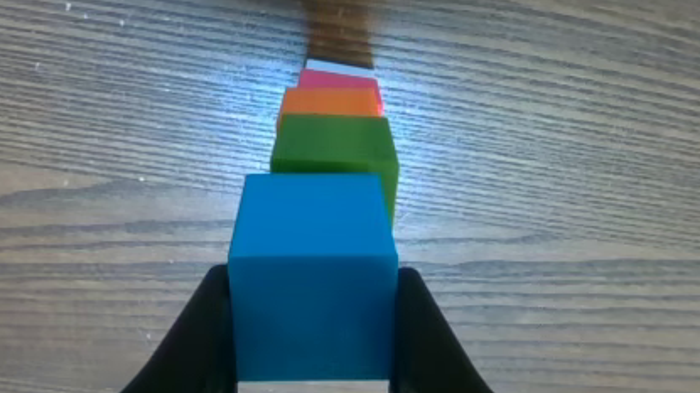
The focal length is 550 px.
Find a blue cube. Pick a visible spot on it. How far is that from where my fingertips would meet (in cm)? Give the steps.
Where the fingertips would meet: at (312, 300), depth ~ 9.9 cm
Blue cube: at (311, 258), depth ~ 8.3 cm
Forward = object depth - fingertip depth = 8.3 - 9.9 = -1.6 cm
Right of the fingertips ~ 0.0 cm
Down from the fingertips ~ -1.1 cm
Straight-line distance = sqrt(forward**2 + right**2 + down**2) = sqrt((-1.6)**2 + 0.0**2 + (-1.1)**2) = 1.9 cm
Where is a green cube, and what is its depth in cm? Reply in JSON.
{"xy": [326, 144], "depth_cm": 11.9}
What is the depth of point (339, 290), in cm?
8.4
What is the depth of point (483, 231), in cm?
23.2
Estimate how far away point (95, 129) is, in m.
0.221
